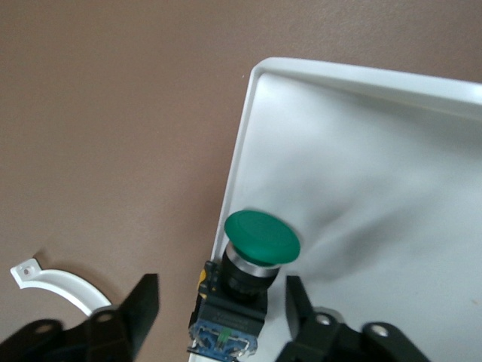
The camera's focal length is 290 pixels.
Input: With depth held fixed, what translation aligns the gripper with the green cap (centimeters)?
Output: 2.1 cm to the right and 3.4 cm up
